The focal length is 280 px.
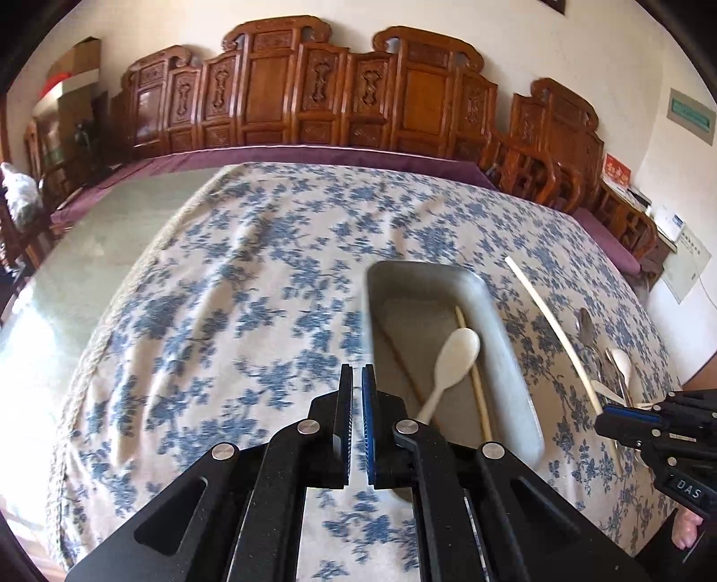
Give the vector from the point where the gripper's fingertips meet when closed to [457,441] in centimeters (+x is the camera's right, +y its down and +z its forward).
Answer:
(8.3, 7.9, 6.9)

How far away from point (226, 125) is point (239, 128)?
3.00 inches

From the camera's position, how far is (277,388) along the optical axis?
0.218 m

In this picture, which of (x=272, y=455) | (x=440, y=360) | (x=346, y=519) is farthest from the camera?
(x=440, y=360)

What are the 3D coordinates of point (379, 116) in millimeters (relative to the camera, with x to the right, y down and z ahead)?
(95, -827, 1002)

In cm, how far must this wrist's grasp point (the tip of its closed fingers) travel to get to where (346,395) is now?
3.3

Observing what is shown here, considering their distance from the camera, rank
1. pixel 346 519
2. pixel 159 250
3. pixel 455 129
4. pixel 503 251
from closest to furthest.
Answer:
pixel 346 519 < pixel 159 250 < pixel 503 251 < pixel 455 129

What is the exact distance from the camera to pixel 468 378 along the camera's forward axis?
24.1 centimetres

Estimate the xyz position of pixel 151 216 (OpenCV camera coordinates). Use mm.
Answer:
(-386, -166, 388)

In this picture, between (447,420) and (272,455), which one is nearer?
(272,455)

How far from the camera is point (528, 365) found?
10.20 inches

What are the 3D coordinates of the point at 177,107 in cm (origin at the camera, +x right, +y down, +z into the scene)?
(-91.1, -99.3, 88.8)

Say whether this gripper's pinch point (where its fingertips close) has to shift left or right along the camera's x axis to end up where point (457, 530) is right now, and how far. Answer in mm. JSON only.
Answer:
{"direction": "right", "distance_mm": 21}

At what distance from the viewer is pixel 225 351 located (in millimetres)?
235

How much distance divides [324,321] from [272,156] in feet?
3.060

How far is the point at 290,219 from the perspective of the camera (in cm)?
39.7

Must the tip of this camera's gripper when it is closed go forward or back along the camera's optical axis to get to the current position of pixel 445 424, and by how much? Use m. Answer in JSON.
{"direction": "forward", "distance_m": 0.079}

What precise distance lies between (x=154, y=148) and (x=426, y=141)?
1401 mm

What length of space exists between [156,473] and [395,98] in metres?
1.358

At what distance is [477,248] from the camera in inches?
15.69

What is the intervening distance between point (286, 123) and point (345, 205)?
910 millimetres

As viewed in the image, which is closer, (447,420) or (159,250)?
(447,420)

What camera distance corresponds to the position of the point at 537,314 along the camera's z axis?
315 millimetres

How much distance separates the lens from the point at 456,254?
1.235 ft

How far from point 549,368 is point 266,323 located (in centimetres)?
31.6

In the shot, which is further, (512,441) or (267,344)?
(267,344)

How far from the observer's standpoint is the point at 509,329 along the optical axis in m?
0.291
